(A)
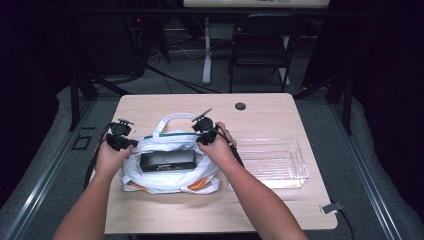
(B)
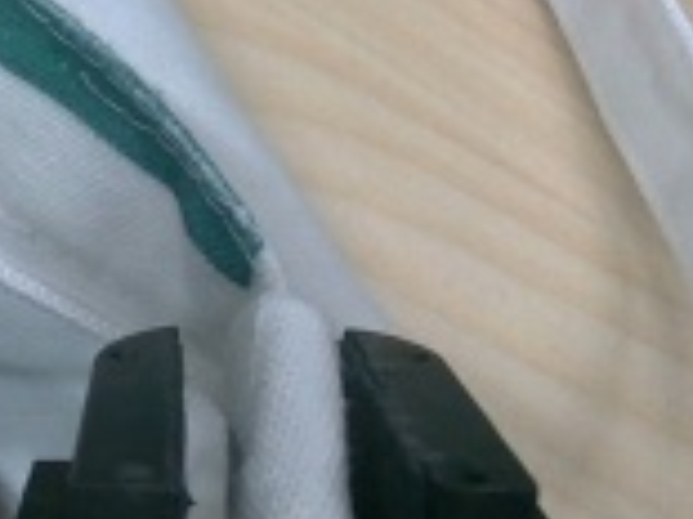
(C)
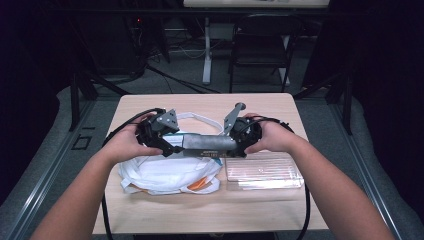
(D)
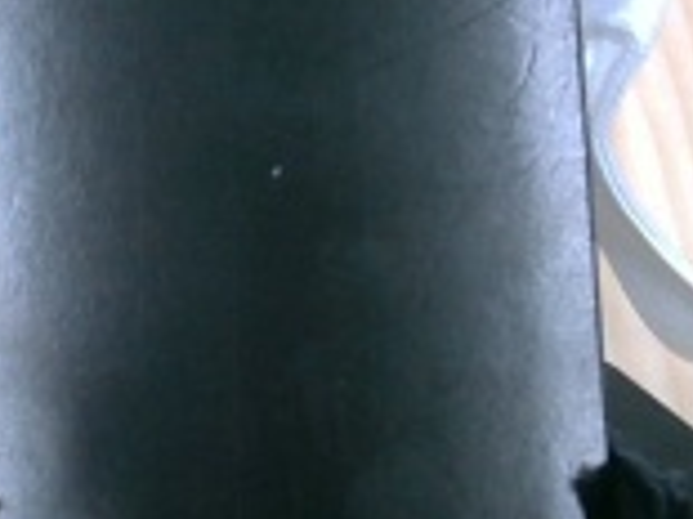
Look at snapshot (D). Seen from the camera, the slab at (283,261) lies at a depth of 0.078 metres.
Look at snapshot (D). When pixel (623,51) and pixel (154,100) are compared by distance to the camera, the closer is pixel (154,100).
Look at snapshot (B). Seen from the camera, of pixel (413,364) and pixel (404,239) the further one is pixel (404,239).
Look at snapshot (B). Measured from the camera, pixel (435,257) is 0.197 metres away.
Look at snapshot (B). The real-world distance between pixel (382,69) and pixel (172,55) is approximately 0.065 metres.
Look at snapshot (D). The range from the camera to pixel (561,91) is 0.085 metres.
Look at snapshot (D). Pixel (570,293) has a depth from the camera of 0.082 metres.
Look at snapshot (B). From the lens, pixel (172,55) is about 0.155 metres away.
